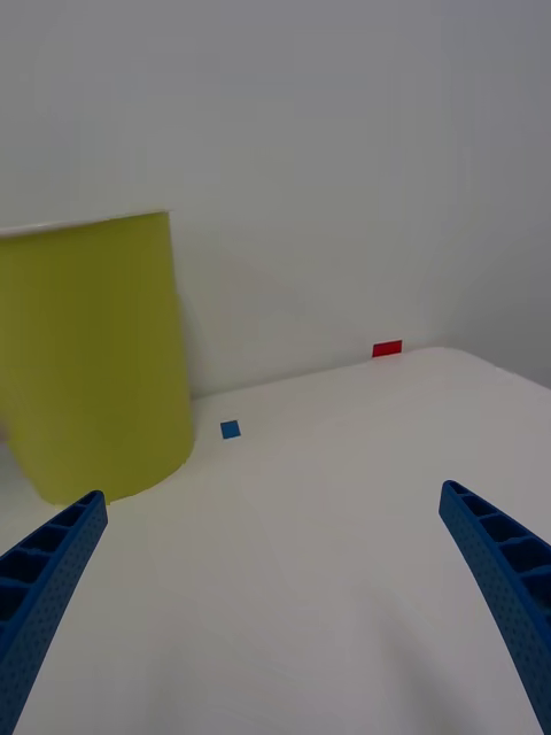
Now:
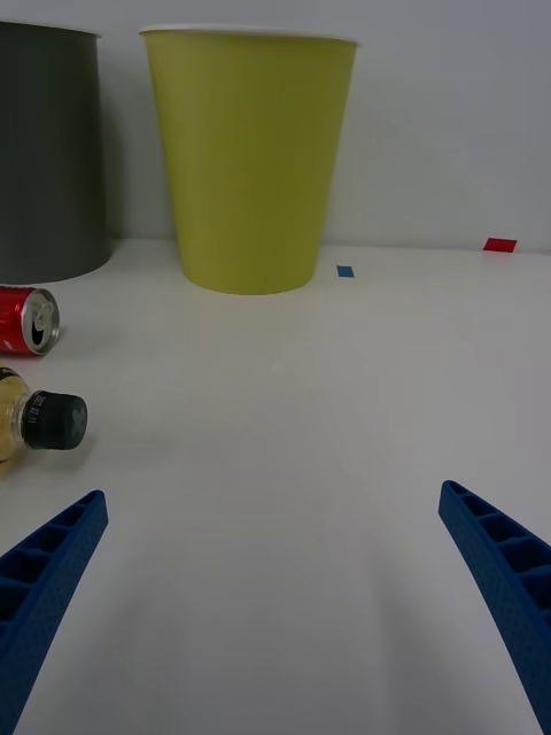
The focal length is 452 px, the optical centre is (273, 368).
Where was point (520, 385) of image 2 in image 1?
[451, 551]
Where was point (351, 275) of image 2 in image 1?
[238, 432]
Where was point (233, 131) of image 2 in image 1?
[41, 332]
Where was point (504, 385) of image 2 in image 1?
[433, 558]
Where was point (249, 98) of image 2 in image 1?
[49, 295]
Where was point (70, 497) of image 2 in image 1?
out of view
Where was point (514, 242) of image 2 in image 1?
[400, 342]
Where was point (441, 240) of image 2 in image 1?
[327, 359]
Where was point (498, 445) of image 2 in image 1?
[450, 680]
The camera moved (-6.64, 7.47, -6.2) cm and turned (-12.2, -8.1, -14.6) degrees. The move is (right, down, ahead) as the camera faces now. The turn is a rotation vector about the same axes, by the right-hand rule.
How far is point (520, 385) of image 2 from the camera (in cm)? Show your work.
Match in image 1: (451, 551)
Lens distortion: small
Corrected for the turn = (451, 551) rotated by (12.2, 8.1, 14.6) degrees = (472, 500)
Shift in y = 500 - 385 = 115 px
Pixels from centre = 500 - 368 = 132 px
Depth = (focal length * move down - pixels from centre * move ahead) / shift = (452 * 7.47 - 132 * (-6.2)) / 115 = (3376.44 - (-818.4)) / 115 = 4194.84 / 115 = 36.5 cm
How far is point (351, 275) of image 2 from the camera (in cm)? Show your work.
Match in image 1: (238, 432)
Lens distortion: small
Corrected for the turn = (238, 432) rotated by (12.2, 8.1, 14.6) degrees = (299, 333)
Shift in y = 333 - 275 = 58 px
Pixels from centre = 333 - 368 = -35 px
Depth = (focal length * move down - pixels from centre * move ahead) / shift = (452 * 7.47 - (-35) * (-6.2)) / 58 = (3376.44 - 217) / 58 = 3159.44 / 58 = 54.5 cm
